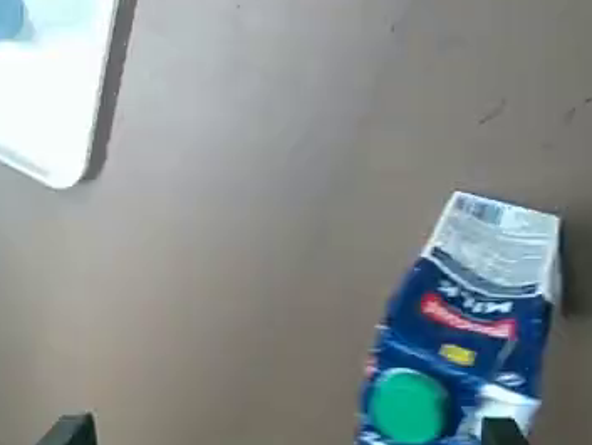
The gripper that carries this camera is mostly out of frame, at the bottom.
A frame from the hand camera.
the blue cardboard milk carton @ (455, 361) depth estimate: 27.2 cm
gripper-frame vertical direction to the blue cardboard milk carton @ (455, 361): Down
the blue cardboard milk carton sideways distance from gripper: Right by 6.1 cm
